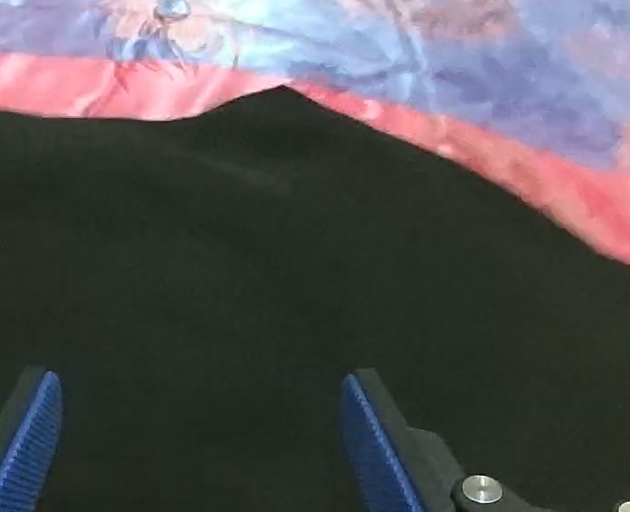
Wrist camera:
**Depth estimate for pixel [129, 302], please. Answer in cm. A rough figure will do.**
Looks like 19 centimetres.

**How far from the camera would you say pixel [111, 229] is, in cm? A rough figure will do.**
Around 21 centimetres.

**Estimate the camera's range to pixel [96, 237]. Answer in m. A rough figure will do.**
Roughly 0.21 metres from the viewpoint.

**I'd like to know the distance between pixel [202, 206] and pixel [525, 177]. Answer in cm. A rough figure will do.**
23 centimetres or so.

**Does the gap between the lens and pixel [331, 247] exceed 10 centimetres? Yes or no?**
Yes.

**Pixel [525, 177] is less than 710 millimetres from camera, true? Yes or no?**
Yes.

